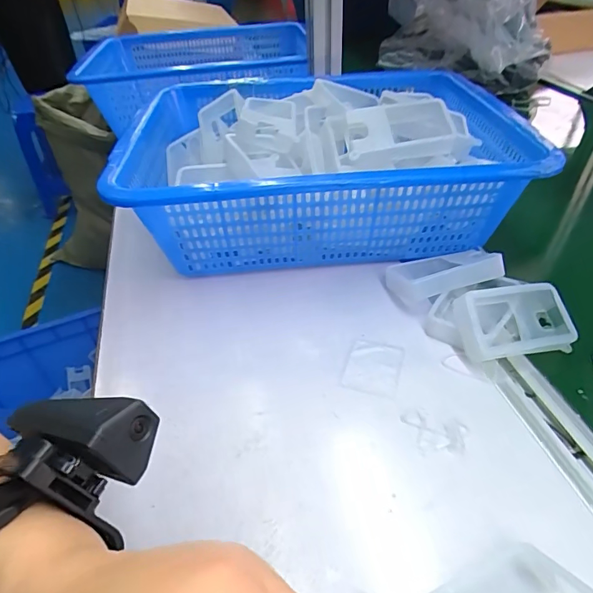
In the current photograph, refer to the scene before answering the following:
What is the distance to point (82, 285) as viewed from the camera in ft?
5.894

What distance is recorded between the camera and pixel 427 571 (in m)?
0.231

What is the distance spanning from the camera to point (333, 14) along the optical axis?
0.546 meters

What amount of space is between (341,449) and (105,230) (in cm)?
166.9

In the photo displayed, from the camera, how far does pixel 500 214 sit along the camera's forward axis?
0.391 m

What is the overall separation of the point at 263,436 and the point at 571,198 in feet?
2.973

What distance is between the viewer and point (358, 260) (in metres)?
0.427

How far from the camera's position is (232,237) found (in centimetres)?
38.5

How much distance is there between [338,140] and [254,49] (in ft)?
1.888

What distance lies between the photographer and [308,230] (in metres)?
0.382

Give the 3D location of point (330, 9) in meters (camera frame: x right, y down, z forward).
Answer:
(0.043, -0.367, 0.539)

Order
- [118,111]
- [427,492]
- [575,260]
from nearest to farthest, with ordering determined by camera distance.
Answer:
[427,492] → [118,111] → [575,260]

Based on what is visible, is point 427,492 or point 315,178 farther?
point 315,178

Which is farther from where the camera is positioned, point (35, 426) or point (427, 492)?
point (427, 492)

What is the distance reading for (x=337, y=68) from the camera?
24.20 inches

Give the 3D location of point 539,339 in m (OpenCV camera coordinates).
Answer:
(0.190, 0.034, 0.329)

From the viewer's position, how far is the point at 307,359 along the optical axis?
1.571 feet

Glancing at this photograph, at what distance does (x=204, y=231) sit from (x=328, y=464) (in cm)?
22.0

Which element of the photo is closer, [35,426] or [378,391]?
[35,426]

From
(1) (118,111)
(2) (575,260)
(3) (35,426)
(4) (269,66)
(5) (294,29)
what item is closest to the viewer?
(3) (35,426)

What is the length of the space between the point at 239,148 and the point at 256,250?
98 millimetres

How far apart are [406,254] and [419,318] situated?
78 mm

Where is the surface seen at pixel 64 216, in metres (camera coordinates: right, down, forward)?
(-1.226, -0.424, 2.229)
